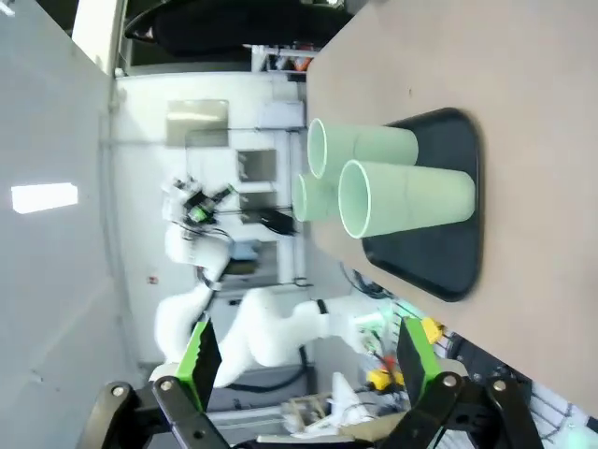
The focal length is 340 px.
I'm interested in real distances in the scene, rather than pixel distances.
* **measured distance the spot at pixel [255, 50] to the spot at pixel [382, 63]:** 2.91 metres
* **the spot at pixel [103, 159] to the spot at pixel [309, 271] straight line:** 2.93 metres
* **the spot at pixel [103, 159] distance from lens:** 3.44 metres
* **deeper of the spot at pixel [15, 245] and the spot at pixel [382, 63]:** The spot at pixel [15, 245]
